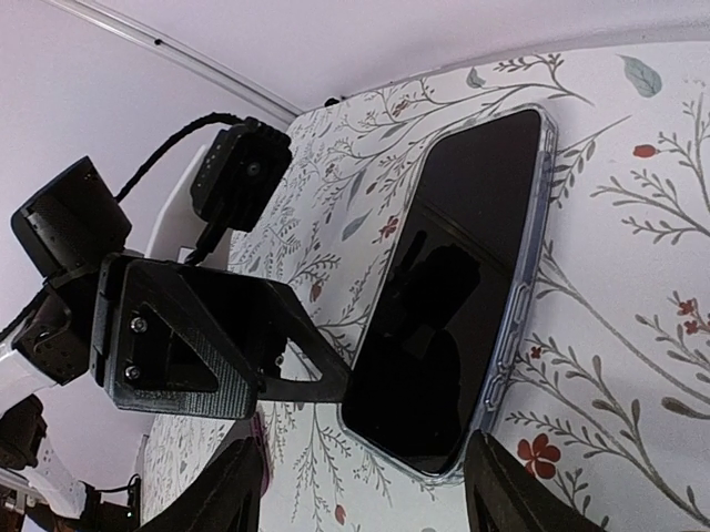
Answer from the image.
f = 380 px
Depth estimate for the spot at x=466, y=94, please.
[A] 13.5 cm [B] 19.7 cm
[B]
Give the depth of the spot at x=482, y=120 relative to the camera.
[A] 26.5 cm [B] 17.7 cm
[B]
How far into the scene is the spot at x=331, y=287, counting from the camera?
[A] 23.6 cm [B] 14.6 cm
[A]
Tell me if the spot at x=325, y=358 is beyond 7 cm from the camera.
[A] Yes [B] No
[A]
